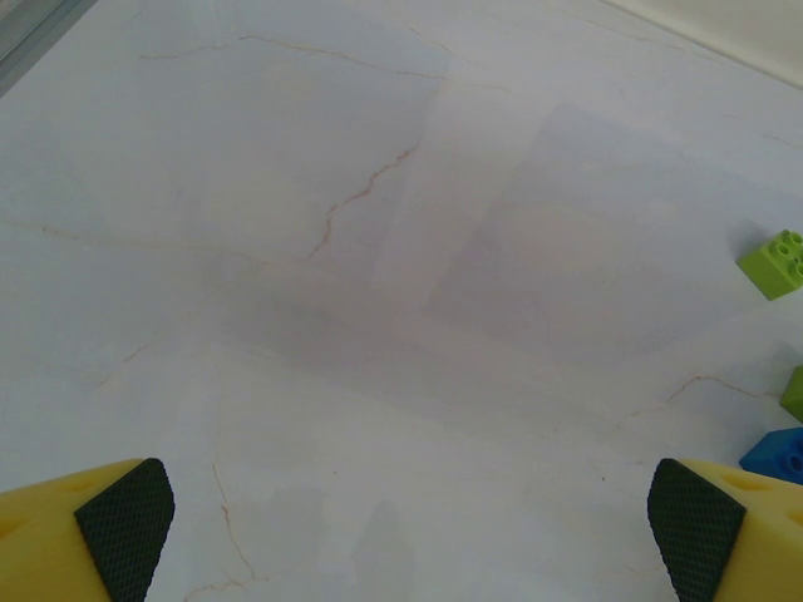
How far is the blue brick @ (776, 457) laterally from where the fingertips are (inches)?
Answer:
7.3 right
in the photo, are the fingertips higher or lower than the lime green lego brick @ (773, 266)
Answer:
lower
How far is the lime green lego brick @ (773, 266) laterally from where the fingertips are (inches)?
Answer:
8.7 right
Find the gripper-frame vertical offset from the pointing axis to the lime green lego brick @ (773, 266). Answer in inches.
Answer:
1.5 down
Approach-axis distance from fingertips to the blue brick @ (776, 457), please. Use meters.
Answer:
0.119
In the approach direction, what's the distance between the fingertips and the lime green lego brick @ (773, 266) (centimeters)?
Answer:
20.8
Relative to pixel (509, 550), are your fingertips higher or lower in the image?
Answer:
higher
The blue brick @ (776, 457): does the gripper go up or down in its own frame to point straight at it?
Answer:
down
